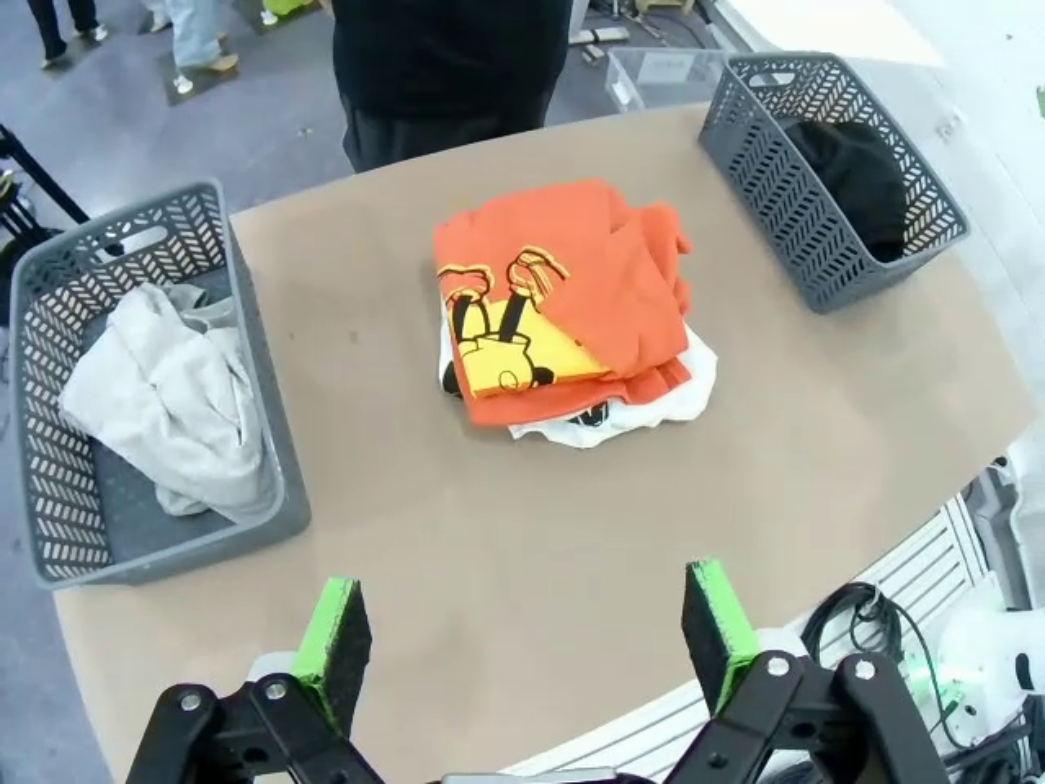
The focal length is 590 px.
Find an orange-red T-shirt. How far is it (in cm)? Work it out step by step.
Position in the image: (555, 301)
Endpoints: (446, 317), (686, 283)
Size in the image = sqrt((686 - 446)**2 + (317 - 283)**2) = 242 px
True size ~ 21.0 cm
Depth = focal length * true size / size in the image = 590 * 21.0 / 242 = 51.2 cm
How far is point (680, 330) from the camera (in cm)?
47.8
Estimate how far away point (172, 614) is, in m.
0.429
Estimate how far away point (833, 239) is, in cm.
52.4
